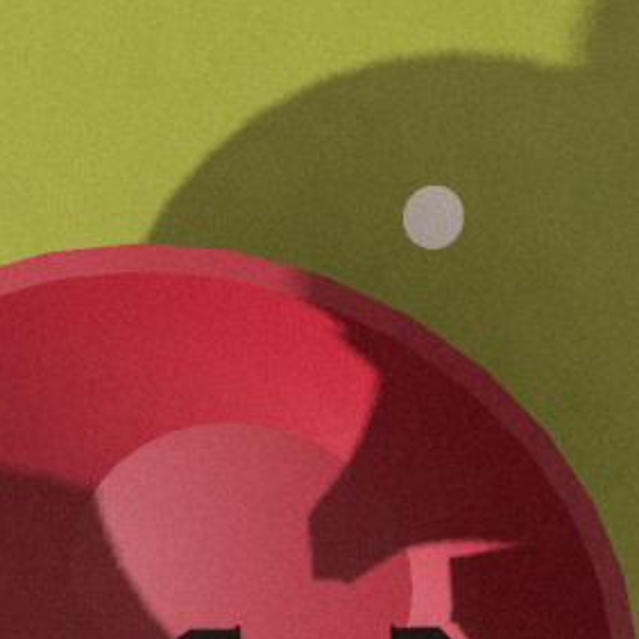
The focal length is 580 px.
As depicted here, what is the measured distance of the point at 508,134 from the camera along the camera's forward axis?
9.6 cm

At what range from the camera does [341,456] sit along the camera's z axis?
99 mm

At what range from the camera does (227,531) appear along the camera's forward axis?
0.336ft

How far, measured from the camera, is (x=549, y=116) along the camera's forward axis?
0.10 metres

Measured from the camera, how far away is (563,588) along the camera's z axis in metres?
0.07

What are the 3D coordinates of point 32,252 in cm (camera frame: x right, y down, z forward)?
(-4.8, -1.0, 10.8)

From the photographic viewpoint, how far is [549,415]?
98 mm

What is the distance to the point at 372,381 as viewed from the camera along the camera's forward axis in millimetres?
81

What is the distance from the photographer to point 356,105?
9.9cm

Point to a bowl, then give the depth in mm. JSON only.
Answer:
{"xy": [143, 515], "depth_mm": 104}
